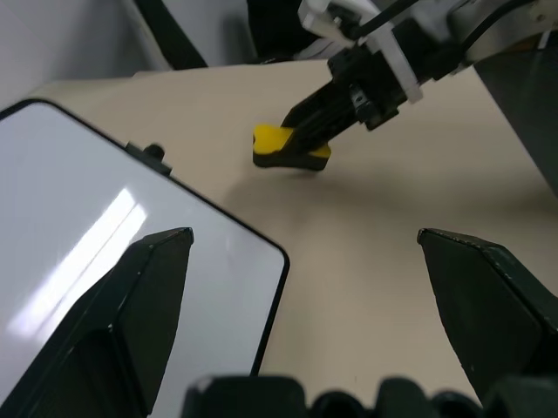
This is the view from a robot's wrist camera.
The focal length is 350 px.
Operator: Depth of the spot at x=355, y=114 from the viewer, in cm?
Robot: 26.2
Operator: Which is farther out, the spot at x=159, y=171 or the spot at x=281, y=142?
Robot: spot at x=281, y=142
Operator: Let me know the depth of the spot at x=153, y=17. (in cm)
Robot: 71.7
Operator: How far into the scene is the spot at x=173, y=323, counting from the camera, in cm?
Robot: 8.6
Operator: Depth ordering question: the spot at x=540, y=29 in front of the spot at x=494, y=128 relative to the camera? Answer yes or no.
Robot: Yes
